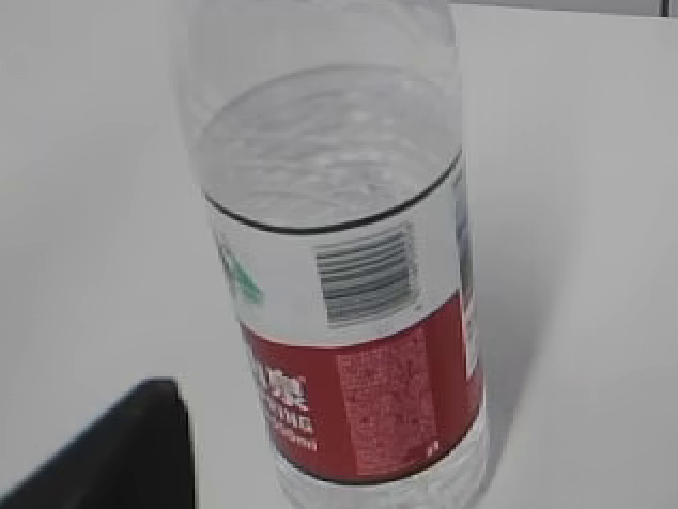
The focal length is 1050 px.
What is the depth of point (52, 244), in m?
0.43
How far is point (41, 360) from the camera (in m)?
0.38
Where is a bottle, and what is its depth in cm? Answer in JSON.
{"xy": [317, 50], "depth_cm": 20.9}
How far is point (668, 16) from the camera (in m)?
0.56
